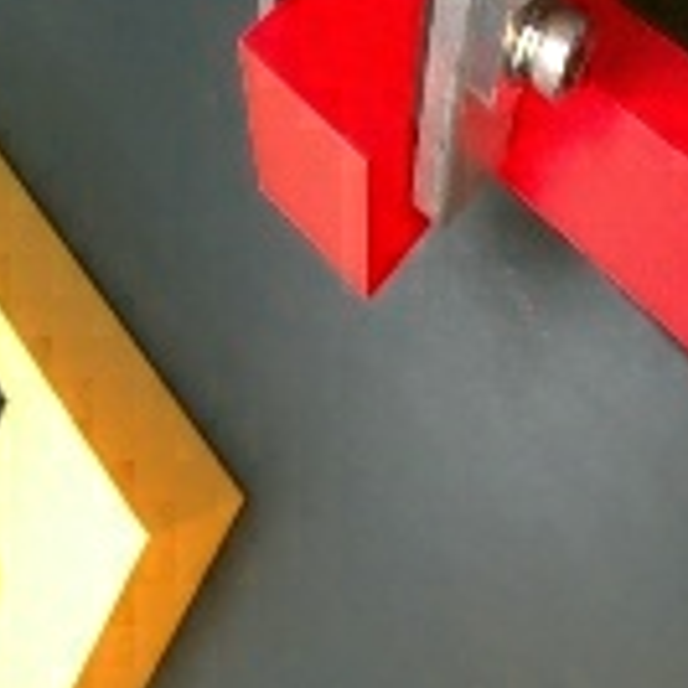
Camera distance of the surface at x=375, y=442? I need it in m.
0.253
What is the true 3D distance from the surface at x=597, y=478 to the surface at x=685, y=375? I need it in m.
0.031
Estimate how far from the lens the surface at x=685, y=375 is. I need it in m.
0.214
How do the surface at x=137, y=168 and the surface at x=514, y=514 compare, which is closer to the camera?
surface at x=514, y=514
